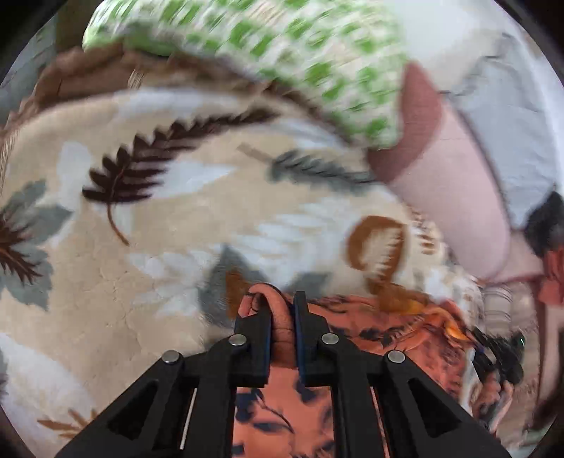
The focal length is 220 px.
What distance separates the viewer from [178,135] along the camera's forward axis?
15.8 centimetres

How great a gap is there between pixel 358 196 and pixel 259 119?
156mm

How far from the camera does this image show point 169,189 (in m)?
0.150

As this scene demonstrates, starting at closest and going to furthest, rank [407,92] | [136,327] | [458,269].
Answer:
[136,327], [407,92], [458,269]

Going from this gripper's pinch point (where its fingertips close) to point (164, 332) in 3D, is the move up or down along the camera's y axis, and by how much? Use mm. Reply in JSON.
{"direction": "down", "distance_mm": 25}

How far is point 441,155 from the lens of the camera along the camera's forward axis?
296 millimetres

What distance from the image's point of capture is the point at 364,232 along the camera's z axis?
0.250 metres

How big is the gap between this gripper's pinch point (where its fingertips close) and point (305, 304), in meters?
0.032

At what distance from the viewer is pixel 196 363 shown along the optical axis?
0.067 m

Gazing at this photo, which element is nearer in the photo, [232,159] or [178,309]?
[178,309]

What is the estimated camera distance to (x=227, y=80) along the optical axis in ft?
0.539

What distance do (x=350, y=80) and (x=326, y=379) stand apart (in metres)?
0.254

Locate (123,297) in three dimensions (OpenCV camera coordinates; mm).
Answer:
(-104, 37, 113)

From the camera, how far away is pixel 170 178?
151mm

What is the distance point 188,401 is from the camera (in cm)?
5.5

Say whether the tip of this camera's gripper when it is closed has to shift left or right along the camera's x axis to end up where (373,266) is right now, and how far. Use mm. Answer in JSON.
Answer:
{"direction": "right", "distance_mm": 111}

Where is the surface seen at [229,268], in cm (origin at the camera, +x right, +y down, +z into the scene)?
(-3.8, 1.9, 15.6)

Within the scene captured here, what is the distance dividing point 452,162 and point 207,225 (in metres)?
0.436

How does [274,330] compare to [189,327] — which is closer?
[274,330]

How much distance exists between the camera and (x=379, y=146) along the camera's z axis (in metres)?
0.251

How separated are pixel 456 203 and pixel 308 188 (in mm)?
379

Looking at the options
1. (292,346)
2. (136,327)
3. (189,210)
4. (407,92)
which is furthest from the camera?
(407,92)

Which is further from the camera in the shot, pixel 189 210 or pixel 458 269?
pixel 458 269

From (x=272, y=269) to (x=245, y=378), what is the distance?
11.5 cm

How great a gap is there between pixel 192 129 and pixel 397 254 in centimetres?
29.7

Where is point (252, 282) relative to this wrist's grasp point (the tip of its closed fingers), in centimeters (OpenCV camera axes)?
(-2.2, -0.4, 3.2)

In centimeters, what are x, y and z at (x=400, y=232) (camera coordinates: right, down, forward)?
(18.7, -1.5, 30.3)
